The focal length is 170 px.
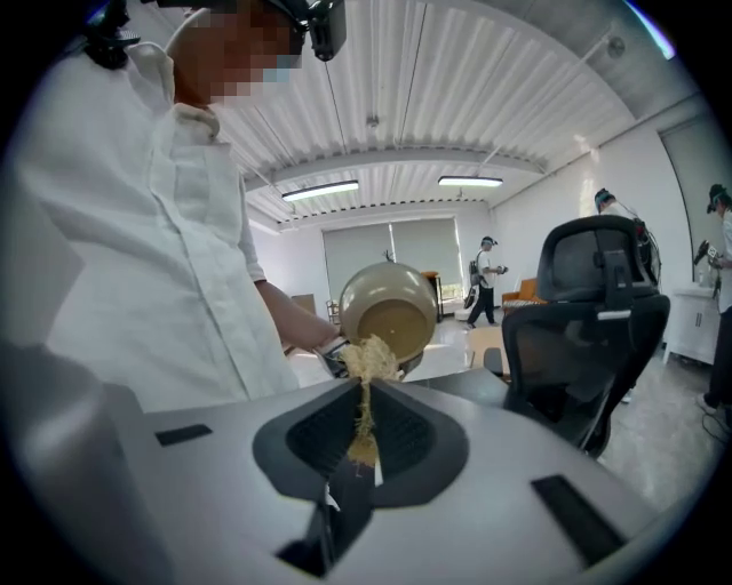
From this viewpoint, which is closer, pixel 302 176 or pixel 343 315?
pixel 343 315

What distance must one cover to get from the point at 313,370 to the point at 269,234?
3.476m

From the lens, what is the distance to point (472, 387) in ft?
1.436

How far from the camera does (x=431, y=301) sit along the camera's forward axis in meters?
0.155

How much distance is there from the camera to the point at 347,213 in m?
3.771

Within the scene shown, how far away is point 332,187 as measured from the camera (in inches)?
88.10

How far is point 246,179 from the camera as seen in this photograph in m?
2.024

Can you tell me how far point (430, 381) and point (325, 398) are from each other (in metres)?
0.557

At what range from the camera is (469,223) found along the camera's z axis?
3.649 meters

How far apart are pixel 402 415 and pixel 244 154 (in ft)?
9.174

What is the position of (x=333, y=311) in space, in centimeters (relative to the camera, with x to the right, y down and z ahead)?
(-83.1, 43.5, 396.9)

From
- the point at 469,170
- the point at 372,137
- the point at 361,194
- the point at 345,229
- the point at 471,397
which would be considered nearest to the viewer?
the point at 471,397

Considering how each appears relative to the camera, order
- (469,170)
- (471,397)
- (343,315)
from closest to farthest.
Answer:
(343,315)
(471,397)
(469,170)

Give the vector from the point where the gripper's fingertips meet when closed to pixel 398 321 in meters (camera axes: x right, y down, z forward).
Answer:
(0.032, -0.028, 0.039)

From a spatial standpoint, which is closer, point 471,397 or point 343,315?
point 343,315

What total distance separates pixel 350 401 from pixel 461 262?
430.7 cm

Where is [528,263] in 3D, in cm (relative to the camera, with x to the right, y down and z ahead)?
(336.0, -62.1, 282.6)

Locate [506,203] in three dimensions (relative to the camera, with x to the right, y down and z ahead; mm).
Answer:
(3207, -2084, 3138)

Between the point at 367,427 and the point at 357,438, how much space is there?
0.040ft

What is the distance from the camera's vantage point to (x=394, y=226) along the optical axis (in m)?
3.819

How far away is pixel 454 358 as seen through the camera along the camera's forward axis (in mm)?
2066

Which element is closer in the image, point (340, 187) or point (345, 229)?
point (340, 187)

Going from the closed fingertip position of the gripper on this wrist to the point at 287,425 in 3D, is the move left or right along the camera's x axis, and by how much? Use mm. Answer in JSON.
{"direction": "left", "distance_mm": 23}

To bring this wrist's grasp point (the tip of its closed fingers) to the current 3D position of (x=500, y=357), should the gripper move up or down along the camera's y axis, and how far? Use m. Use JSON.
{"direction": "down", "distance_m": 0.251}

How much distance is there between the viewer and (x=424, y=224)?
3796 millimetres

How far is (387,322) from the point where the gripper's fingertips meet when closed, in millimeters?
54

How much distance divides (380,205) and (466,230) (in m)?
2.125
